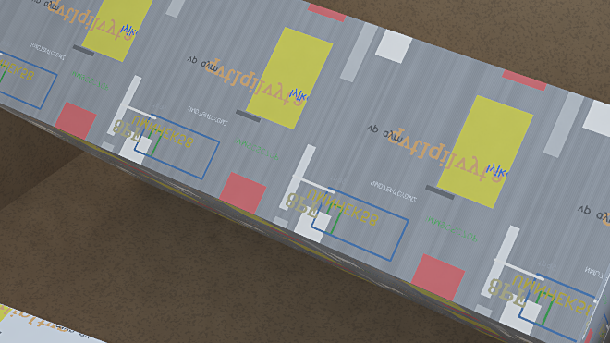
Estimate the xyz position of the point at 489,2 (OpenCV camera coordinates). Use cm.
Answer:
(8.6, -7.9, 48.5)

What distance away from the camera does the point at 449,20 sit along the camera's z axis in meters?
0.50

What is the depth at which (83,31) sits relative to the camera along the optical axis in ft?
1.14

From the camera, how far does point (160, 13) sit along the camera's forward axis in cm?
34.1

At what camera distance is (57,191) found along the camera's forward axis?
488mm

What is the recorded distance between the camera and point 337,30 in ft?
1.05

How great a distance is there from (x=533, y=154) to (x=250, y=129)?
86mm

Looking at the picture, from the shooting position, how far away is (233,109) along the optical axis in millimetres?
324

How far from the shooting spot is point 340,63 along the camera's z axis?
0.32 meters

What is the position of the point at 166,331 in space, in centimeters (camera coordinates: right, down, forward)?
(-5.5, 6.4, 42.0)

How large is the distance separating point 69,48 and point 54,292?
127mm

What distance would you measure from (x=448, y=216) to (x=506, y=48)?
0.22m

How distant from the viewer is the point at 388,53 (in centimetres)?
31.2

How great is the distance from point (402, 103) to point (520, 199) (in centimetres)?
4.5

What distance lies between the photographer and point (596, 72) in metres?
0.47

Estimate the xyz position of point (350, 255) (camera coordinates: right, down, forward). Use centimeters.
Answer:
(1.3, 2.4, 30.0)
